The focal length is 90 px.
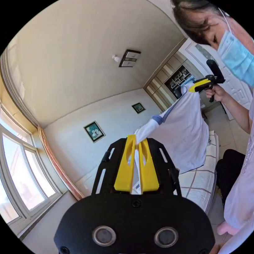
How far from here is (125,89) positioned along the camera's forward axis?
3.618 meters

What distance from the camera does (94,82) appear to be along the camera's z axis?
7.441 ft

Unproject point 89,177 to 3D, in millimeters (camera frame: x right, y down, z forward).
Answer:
(-1039, 1312, 1982)

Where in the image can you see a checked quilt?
(199, 177)

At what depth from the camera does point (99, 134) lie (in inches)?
103.53

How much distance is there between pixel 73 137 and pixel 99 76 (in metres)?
1.871

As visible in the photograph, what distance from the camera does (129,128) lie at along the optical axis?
3.095 meters

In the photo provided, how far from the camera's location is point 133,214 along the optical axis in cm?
3.4

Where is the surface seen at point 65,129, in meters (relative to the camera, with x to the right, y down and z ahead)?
(-1.870, 0.039, 2.287)

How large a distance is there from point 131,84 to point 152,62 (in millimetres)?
1233

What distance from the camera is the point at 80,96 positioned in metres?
2.338

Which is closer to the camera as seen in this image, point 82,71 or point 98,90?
point 82,71

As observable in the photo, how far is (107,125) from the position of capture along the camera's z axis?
2.866 meters

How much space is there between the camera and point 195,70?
2378mm

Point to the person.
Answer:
[252,170]

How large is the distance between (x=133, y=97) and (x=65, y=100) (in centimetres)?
275.9

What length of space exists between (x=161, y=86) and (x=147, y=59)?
5.330 feet

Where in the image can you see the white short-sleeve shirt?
(185,129)

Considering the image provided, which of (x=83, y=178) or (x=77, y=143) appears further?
(x=77, y=143)

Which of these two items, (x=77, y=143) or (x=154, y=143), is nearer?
(x=154, y=143)
